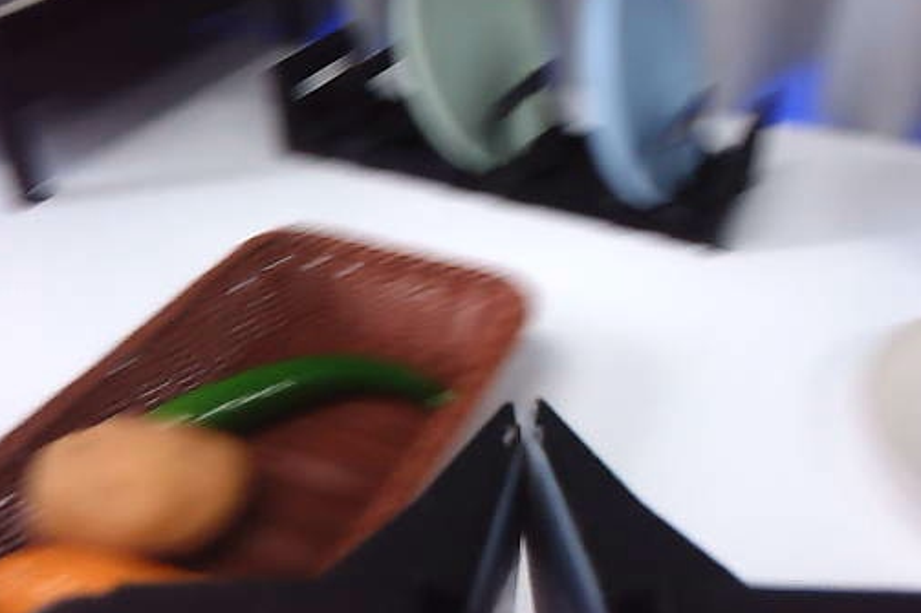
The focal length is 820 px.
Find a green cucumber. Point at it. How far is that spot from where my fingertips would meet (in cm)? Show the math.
Where the fingertips would meet: pixel (524, 423), depth ≈ 13.4 cm
Green cucumber: pixel (301, 385), depth ≈ 44.7 cm
Forward = object depth − fingertip depth = 44.7 − 13.4 = 31.3 cm
Right of the fingertips ≈ -12.1 cm
Down from the fingertips ≈ 3.9 cm
Distance = √(forward² + right² + down²) = √(31.3² + (-12.1)² + 3.9²) = 33.8 cm
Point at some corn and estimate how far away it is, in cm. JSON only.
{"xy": [44, 582], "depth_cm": 32.5}
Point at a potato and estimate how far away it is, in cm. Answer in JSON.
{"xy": [138, 480], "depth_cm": 35.3}
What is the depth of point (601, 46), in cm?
55.4
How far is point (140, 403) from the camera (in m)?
0.433
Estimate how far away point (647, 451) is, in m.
0.463
